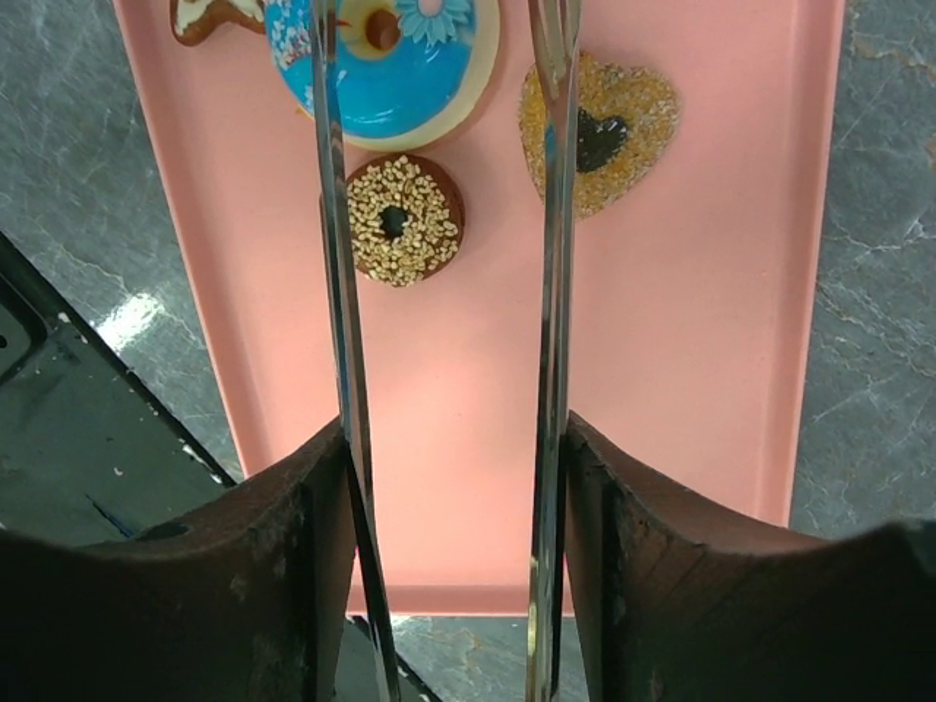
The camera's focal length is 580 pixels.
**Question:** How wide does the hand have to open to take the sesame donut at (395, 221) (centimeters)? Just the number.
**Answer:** 3.8

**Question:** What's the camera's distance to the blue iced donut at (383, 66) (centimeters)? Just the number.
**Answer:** 16.3

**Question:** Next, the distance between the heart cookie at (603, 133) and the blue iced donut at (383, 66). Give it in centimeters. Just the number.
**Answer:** 7.0

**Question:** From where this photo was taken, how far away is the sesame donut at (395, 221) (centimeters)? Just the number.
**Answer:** 19.3

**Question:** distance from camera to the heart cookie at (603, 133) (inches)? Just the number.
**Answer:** 7.1

